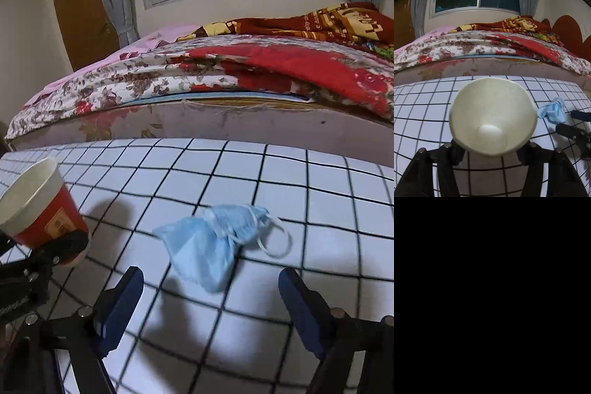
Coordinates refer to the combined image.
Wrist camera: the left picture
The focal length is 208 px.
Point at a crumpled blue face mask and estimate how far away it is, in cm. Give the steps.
Pixel: (212, 240)
Edges: (174, 267), (268, 213)
Size in pixels = √((268 − 174)² + (267 − 213)²) = 108 px
Real size ≈ 7.1 cm
Distance = focal length × real size ÷ size in pixels = 208 × 7.1 ÷ 108 = 13.7 cm
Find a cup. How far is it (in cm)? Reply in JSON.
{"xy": [40, 210], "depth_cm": 10.7}
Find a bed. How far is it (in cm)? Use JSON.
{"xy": [242, 128], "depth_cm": 26.5}
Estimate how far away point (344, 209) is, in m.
0.15
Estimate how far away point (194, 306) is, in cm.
12.4
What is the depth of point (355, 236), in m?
0.13
